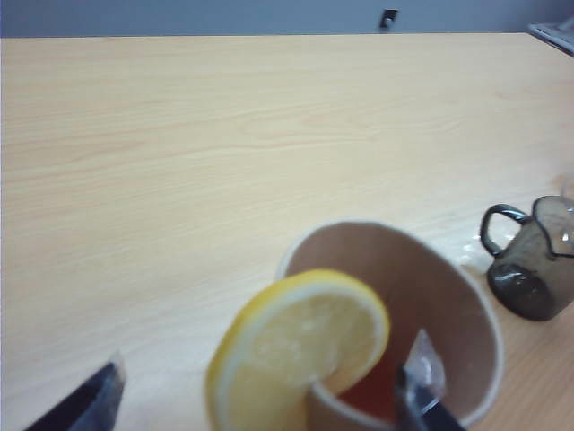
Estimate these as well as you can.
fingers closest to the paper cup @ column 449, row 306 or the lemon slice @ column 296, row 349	the lemon slice
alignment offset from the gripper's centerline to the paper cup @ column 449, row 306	6.5 cm right, 2.1 cm down
